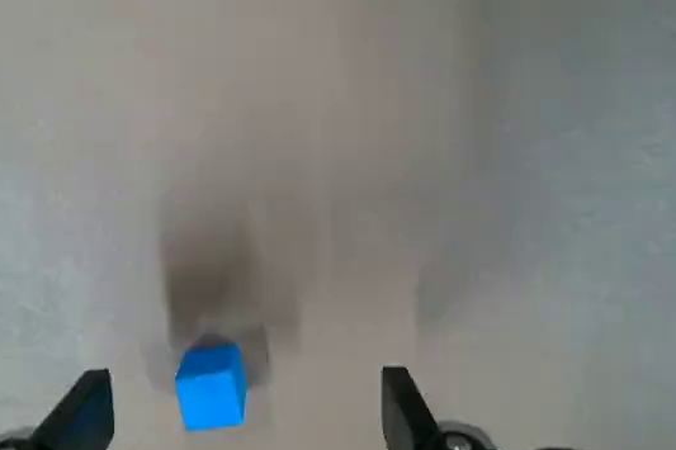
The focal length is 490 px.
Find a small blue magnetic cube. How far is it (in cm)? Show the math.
Location: (209, 380)
Opposite edges: (206, 347), (216, 428)
Span in pixels = sqrt((216 - 206)**2 + (428 - 347)**2) = 82 px
Physical span ~ 2.7 cm
Distance from the camera = focal length * physical span / span in pixels = 490 * 2.7 / 82 = 16.1 cm
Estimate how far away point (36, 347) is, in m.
0.18
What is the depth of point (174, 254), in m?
0.17
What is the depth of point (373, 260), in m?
0.18
